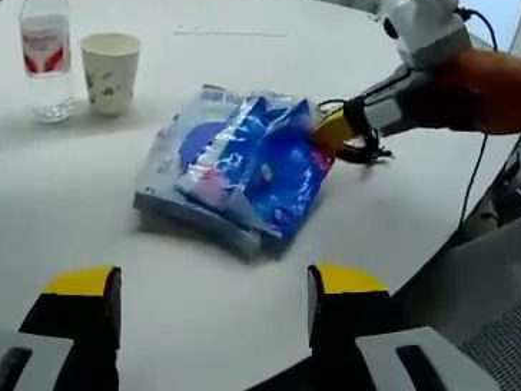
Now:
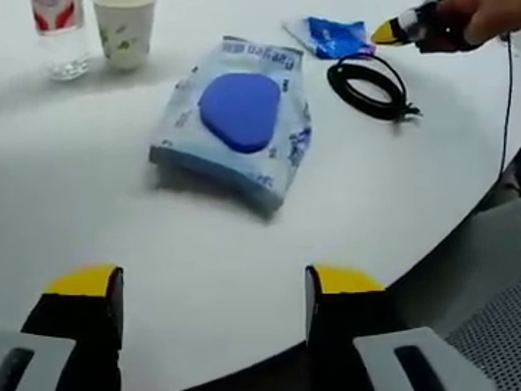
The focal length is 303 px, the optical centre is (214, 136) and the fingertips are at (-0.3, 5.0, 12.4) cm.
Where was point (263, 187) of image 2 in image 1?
[242, 233]
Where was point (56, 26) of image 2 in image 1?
[45, 69]
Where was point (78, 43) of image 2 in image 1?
[64, 87]
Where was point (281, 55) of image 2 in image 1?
[258, 104]
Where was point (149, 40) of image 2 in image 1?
[133, 87]
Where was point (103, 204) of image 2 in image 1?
[89, 245]
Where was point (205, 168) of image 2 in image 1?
[187, 215]
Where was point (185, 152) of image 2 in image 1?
[167, 200]
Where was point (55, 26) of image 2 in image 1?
[43, 69]
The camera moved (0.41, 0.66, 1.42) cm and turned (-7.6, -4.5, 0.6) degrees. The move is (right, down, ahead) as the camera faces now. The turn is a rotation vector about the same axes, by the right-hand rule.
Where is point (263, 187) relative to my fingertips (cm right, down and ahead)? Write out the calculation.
In image 1: (242, 233)
Lens distortion: small
Corrected for the turn = (242, 233) rotated by (7.6, 4.5, -0.6) degrees = (266, 191)
Parallax in y = 191 - 187 = 4 px, too small to triangulate
Depth ≈ 20.7 cm
Right of the camera = (x - centre x) * depth / focal length = (263 - 214) * 20.7 / 303 = 3.3 cm
Down from the camera = (y - centre y) * depth / focal length = (187 - 136) * 20.7 / 303 = 3.5 cm
From the fingertips = (right, down, depth) - fingertips = (3.3, 3.5, 20.7) - (-0.3, 5.0, 12.4) = (3.6, -1.5, 8.3) cm
Is that point where the fingertips would close? no
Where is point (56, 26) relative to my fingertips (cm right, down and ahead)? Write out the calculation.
In image 1: (45, 69)
Lens distortion: too large to triangulate
Depth ≈ 25.1 cm
Right of the camera ≈ -15.3 cm
Down from the camera ≈ -10.6 cm
From the fingertips = (right, down, depth) - fingertips = (-15.3, -10.6, 25.1) - (-0.3, 5.0, 12.4) = (-15.0, -15.6, 12.7) cm
Is that point where the fingertips would close? no
